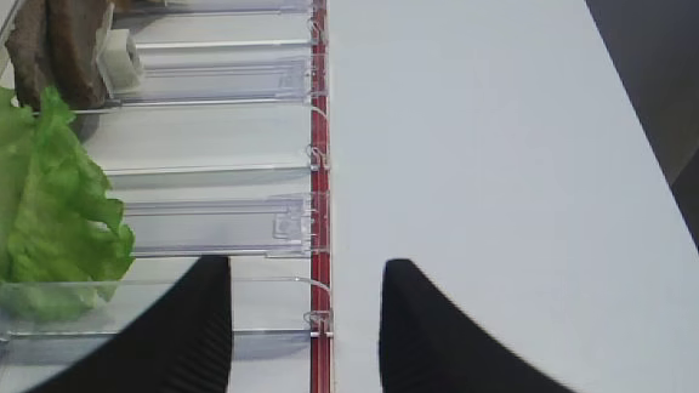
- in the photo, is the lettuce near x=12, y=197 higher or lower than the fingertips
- Higher.
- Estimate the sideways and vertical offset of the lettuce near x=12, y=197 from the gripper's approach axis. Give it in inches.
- Left by 6.1 inches and down by 2.4 inches.
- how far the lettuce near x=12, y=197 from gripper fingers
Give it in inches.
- 9.5 inches.
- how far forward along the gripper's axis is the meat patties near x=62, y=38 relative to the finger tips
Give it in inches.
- 8.9 inches.
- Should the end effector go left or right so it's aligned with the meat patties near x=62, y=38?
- Left.
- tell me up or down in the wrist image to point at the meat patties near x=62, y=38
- Up.
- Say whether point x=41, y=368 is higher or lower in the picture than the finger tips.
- Lower.
